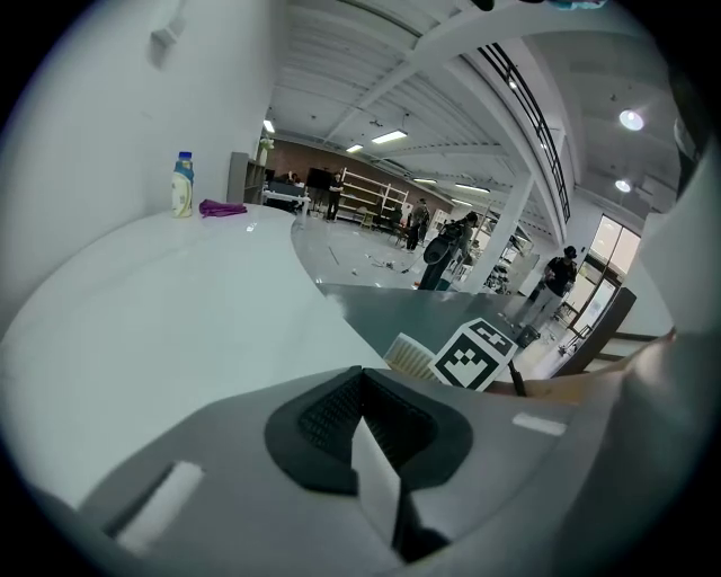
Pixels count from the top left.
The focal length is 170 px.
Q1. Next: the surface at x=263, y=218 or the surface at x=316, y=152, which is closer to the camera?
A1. the surface at x=263, y=218

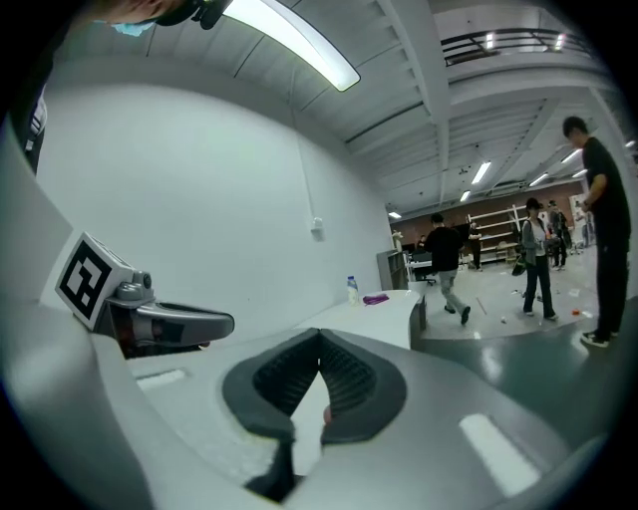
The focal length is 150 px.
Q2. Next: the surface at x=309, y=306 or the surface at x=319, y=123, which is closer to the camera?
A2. the surface at x=309, y=306

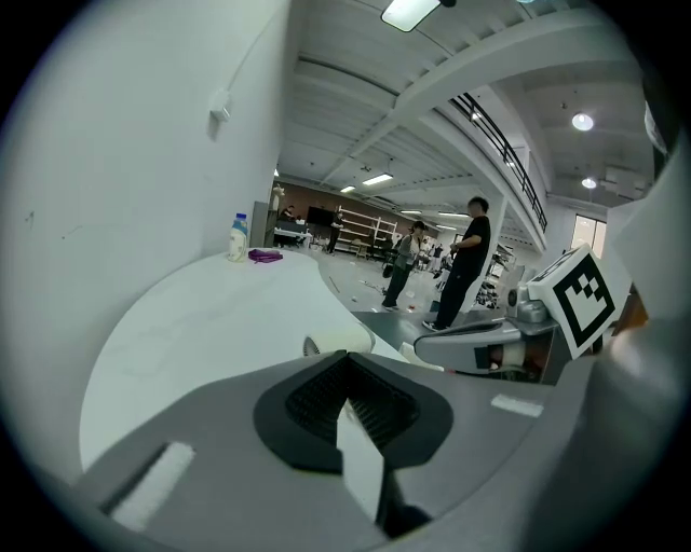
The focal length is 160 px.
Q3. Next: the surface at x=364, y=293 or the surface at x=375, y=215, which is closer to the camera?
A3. the surface at x=364, y=293

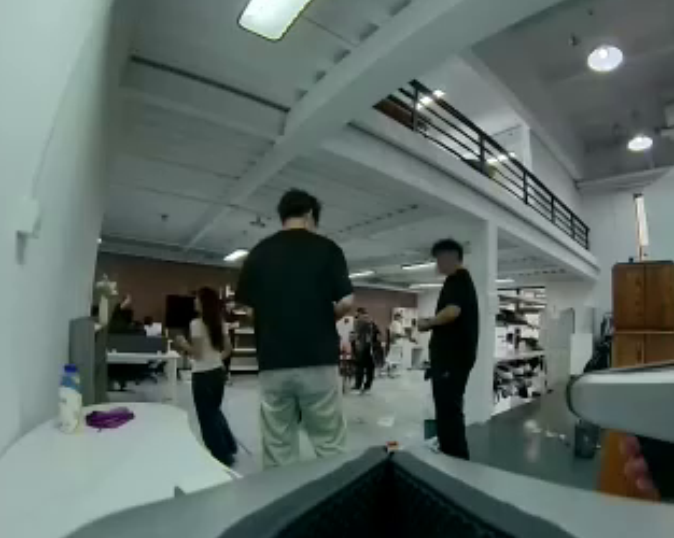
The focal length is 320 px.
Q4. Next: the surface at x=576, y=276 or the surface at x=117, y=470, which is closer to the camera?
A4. the surface at x=117, y=470

